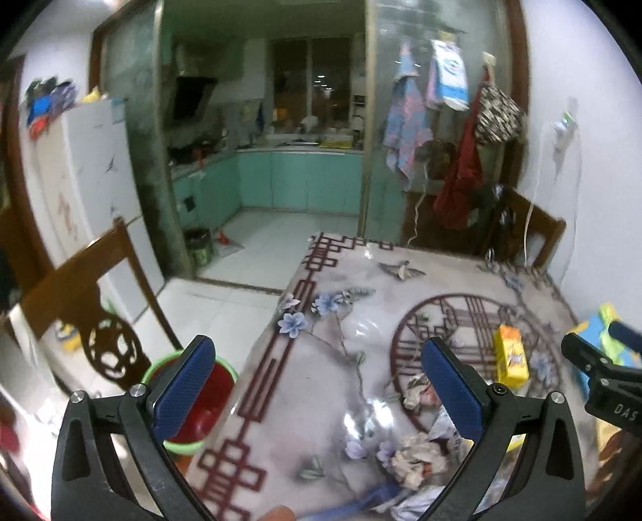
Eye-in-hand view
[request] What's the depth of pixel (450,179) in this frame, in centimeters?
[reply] It's about 88.4 centimeters away.
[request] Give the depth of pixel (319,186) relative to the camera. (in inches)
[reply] Approximately 96.2 inches.
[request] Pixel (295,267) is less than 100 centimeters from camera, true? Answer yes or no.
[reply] no
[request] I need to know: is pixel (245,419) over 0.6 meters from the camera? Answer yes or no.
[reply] no
